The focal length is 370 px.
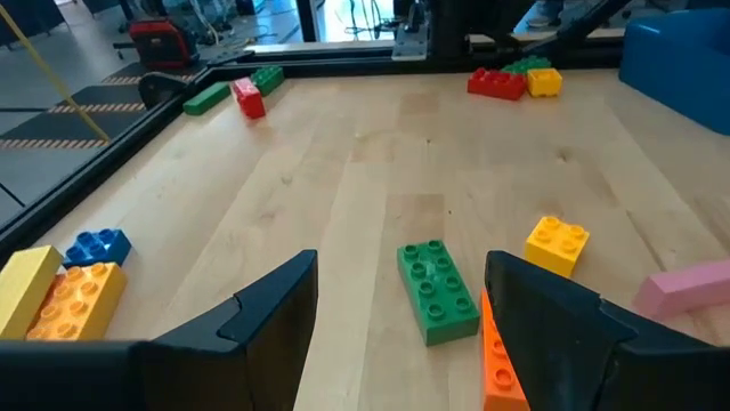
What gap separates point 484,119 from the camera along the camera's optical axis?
418mm

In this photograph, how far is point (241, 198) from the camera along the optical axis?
0.343m

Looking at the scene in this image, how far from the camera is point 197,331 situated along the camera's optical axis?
0.063 metres

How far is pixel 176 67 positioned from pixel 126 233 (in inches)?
139.94

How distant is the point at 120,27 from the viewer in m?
4.216

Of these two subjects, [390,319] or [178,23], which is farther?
[178,23]

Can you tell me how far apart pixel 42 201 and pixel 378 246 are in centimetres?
31.0

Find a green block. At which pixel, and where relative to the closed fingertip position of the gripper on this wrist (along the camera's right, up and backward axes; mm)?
(439, 290), offset (33, -30, -112)

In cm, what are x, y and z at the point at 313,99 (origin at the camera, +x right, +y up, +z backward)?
(-7.4, 14.8, -50.0)

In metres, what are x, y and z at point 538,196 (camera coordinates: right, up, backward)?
(0.143, 0.010, -0.308)

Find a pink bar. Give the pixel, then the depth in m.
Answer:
[694,287], 0.203 m

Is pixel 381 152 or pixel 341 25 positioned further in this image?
pixel 341 25

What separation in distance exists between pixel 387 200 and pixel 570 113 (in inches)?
9.86

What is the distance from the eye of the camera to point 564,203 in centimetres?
29.9

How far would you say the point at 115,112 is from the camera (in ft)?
8.834

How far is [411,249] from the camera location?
247 millimetres

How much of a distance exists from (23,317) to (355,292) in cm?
19.9

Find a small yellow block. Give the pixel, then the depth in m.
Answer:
(557, 244), 0.240 m

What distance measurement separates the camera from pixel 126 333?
0.784 ft

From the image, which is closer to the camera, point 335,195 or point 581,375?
point 581,375
